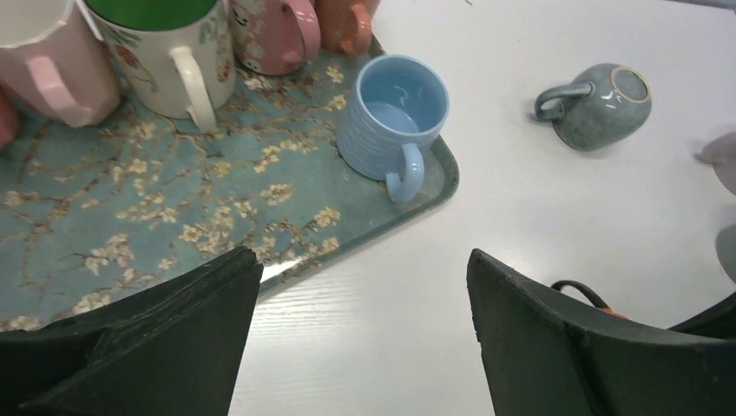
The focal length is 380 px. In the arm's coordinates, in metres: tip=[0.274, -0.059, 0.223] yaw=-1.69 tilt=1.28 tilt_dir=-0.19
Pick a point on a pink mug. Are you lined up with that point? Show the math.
Pink mug: pixel (274, 25)
Spot straight below the gripper: (316, 314)
Offset right in the picture ≈ -0.062 m
Offset up in the picture ≈ 0.248 m
Picture right, in the arm's axes = (cos(yaw), sin(yaw)) = (cos(-1.69), sin(-1.69)) = (-0.119, -0.993)
Picture up, in the arm's axes = (-sin(yaw), cos(yaw)) = (0.993, -0.119)
Move = offset right · picture right + offset up · picture up = -0.062 · (-0.119, -0.993) + 0.248 · (0.993, -0.119) = (0.254, 0.032) m
Goal = tip + move = (0.274, -0.059) + (0.254, 0.032) = (0.528, -0.027) m
Length of the move = √(0.254² + 0.032²) = 0.256 m
Lined up (within 0.02 m)? 0.256 ≥ 0.02, so no
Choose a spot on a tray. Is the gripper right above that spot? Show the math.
Tray: pixel (136, 195)
Spot straight below the gripper: (316, 314)
Offset right in the picture ≈ -0.170 m
Offset up in the picture ≈ 0.098 m
Picture right, in the arm's axes = (cos(yaw), sin(yaw)) = (cos(-1.69), sin(-1.69)) = (-0.119, -0.993)
Picture up, in the arm's axes = (-sin(yaw), cos(yaw)) = (0.993, -0.119)
Move = offset right · picture right + offset up · picture up = -0.170 · (-0.119, -0.993) + 0.098 · (0.993, -0.119) = (0.118, 0.157) m
Goal = tip + move = (0.274, -0.059) + (0.118, 0.157) = (0.392, 0.098) m
Length of the move = √(0.118² + 0.157²) = 0.196 m
Lined up (within 0.02 m)? 0.196 ≥ 0.02, so no
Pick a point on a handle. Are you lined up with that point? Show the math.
Handle: pixel (402, 188)
Spot straight below the gripper: (316, 314)
Offset right in the picture ≈ 0.068 m
Offset up in the picture ≈ 0.111 m
Picture right, in the arm's axes = (cos(yaw), sin(yaw)) = (cos(-1.69), sin(-1.69)) = (-0.119, -0.993)
Picture up, in the arm's axes = (-sin(yaw), cos(yaw)) = (0.993, -0.119)
Move = offset right · picture right + offset up · picture up = 0.068 · (-0.119, -0.993) + 0.111 · (0.993, -0.119) = (0.102, -0.081) m
Goal = tip + move = (0.274, -0.059) + (0.102, -0.081) = (0.376, -0.140) m
Length of the move = √(0.102² + (-0.081)²) = 0.130 m
Lined up (within 0.02 m)? 0.130 ≥ 0.02, so no
